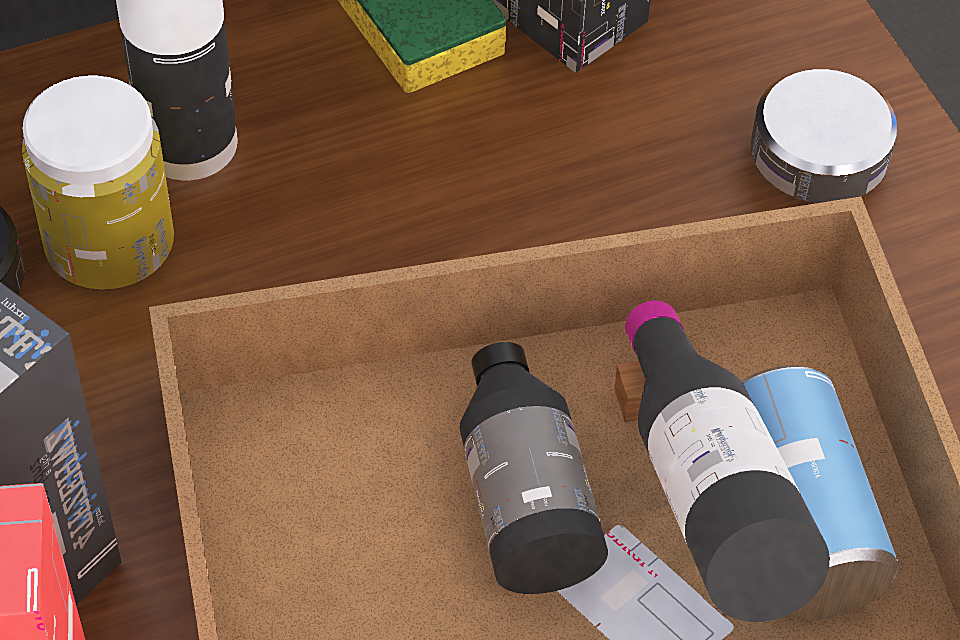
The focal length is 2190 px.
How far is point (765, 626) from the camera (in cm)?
115.0
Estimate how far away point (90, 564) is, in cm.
113.9
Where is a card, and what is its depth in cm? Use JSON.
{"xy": [643, 597], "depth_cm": 115.8}
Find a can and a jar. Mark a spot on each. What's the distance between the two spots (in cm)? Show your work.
Can: at (823, 135), depth ≈ 130.8 cm
Jar: at (97, 182), depth ≈ 119.5 cm
Gap across the image ≈ 41.5 cm
Depth gap = 130.8 − 119.5 = 11.3 cm
Total distance = √(gap across the image² + depth gap²) = √(41.5² + 11.3²) = 43.0 cm
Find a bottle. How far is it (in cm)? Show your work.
Location: (723, 476)
Opposite edges: (662, 485), (768, 432)
Apparent size = √((768 − 662)² + (485 − 432)²) = 119 px
Physical size ≈ 5.9 cm
Depth = focal length × physical size ÷ apparent size = 2190 × 5.9 ÷ 119 = 108.6 cm
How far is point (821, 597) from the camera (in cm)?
112.8
